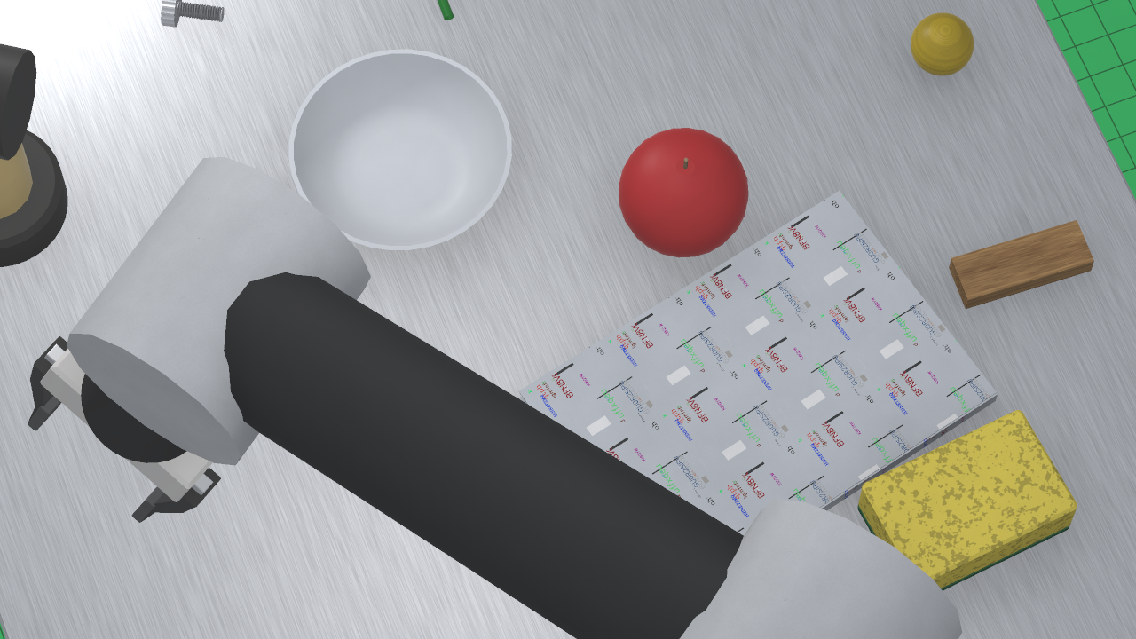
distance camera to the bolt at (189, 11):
7 feet
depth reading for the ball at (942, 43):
7 feet
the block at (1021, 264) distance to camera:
7 feet
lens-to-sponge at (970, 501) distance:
7 feet
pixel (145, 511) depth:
7 feet
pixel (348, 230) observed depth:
7 feet
